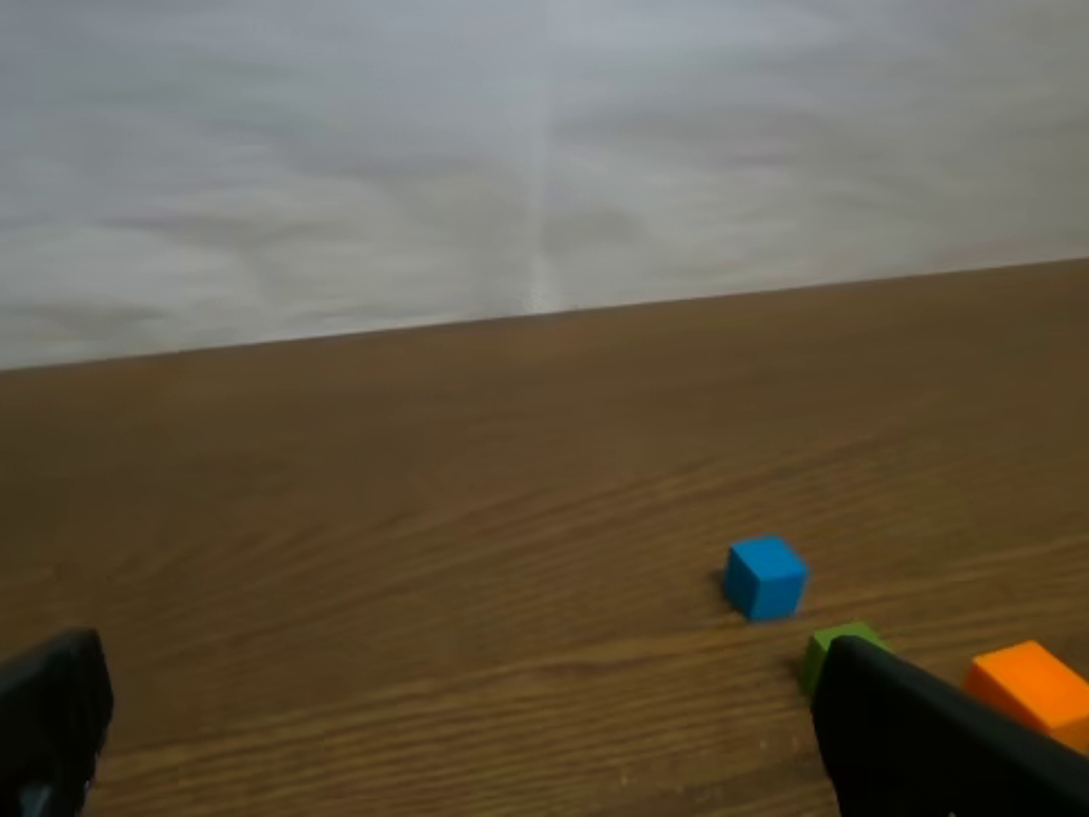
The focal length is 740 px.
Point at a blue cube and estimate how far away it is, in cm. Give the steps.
Location: (765, 582)
Edges: (766, 536), (766, 618)
Apparent size = 618 − 536 = 82 px
Actual size ≈ 3.9 cm
Depth = focal length × actual size / apparent size = 740 × 3.9 / 82 = 35.2 cm
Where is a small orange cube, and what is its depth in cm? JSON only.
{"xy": [1022, 681], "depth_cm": 18.9}
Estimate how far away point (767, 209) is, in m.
0.698
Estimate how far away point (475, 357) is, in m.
0.607
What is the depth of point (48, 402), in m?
0.541
